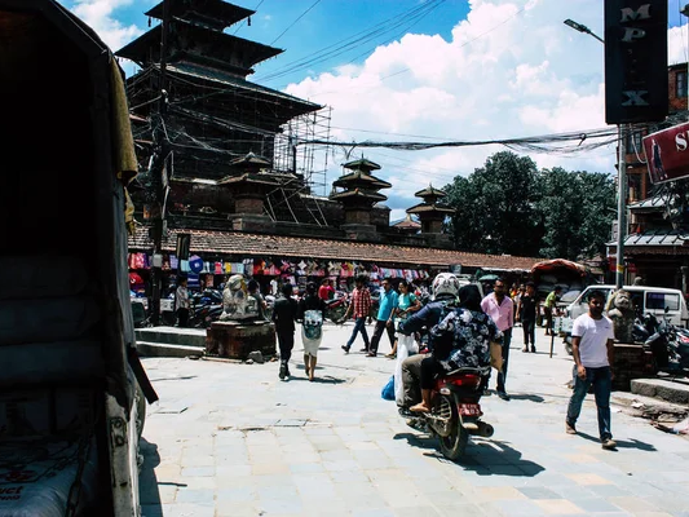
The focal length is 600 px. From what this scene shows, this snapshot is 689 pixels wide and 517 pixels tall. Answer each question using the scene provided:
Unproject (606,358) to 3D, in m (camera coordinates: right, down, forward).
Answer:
(2.90, 1.11, 6.64)

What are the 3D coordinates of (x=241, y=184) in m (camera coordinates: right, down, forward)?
(-5.03, -3.62, 29.16)

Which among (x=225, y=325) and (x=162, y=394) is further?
(x=225, y=325)

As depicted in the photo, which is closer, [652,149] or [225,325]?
[652,149]

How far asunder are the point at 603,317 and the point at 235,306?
7.29 m

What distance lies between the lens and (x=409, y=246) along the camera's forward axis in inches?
1302

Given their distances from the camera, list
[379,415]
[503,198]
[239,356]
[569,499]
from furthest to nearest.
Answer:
[503,198] > [239,356] > [379,415] > [569,499]

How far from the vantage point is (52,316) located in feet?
15.5

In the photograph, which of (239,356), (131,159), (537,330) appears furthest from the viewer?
(537,330)

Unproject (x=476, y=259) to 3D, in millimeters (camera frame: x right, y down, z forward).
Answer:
(7894, 40, 35901)

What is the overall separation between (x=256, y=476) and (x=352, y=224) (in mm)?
28829

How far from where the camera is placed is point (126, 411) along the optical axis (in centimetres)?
347

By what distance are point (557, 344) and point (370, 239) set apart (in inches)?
678

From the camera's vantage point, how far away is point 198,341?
42.5 ft

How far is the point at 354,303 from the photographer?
13923 mm

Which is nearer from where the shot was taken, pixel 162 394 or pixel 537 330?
pixel 162 394

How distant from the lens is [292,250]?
1000 inches

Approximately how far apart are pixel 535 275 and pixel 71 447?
31482 millimetres

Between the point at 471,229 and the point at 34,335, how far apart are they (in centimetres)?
4912

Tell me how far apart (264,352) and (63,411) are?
7.48m

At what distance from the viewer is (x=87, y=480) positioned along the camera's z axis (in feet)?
12.8

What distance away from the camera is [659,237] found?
91.4ft

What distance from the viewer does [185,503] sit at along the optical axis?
15.3 feet
